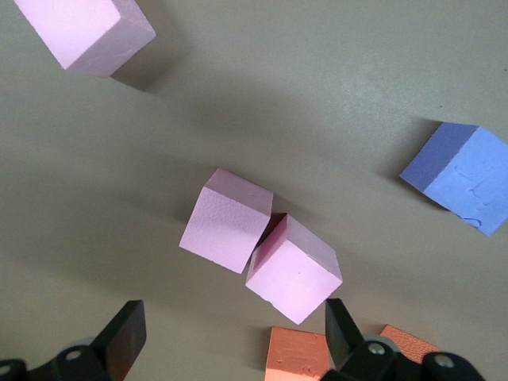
In which direction, rightward or leftward from the camera, would a sideways sweep of the orange block seen at (297,352) bring it into contact with the purple block seen at (459,168)? rightward
Filling the blank in 'the purple block seen at (459,168) is to the ___ of the orange block seen at (297,352)', which word makes it true, left or right? right
From the camera's view, if a tape measure were pulled out from the pink block seen at (294,270) to reach the gripper, which way would it extend, right or left? left
Discarding the one that sits lower in the picture, which of the purple block seen at (459,168) or the pink block seen at (294,270) is kept? the purple block
